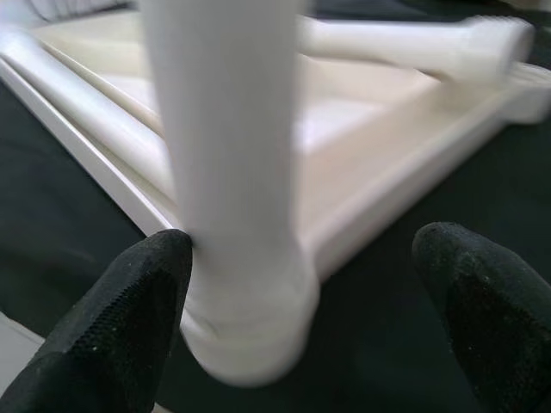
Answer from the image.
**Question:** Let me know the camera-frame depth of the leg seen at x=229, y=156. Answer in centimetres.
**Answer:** 7.5 centimetres

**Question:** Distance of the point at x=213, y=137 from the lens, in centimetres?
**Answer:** 7.2 centimetres

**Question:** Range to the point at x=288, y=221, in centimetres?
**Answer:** 9.9 centimetres

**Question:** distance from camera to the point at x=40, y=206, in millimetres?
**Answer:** 212 millimetres

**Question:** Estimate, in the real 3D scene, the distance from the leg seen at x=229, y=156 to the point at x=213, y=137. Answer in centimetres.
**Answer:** 0.5 centimetres

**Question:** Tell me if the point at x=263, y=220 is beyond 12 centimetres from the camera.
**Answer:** no

